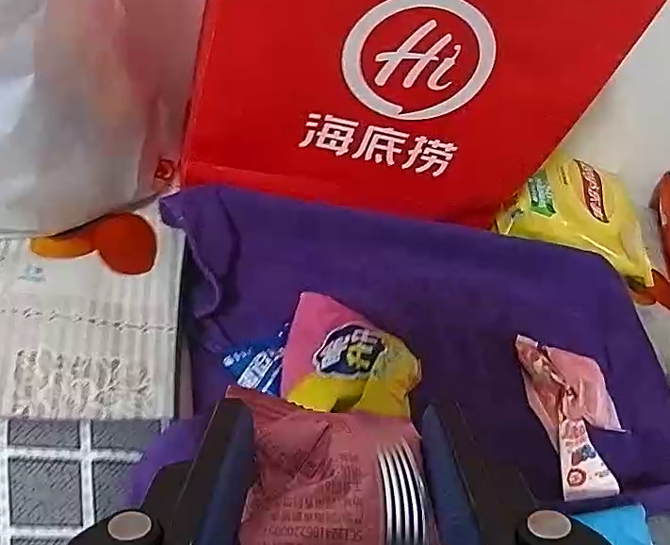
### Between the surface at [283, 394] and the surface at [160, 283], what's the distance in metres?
0.119 meters

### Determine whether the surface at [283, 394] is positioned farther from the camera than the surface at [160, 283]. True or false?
False

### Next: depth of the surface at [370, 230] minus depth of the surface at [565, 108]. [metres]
0.061 meters

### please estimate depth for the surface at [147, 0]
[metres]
0.333 meters

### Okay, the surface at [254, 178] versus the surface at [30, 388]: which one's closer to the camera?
The surface at [30, 388]

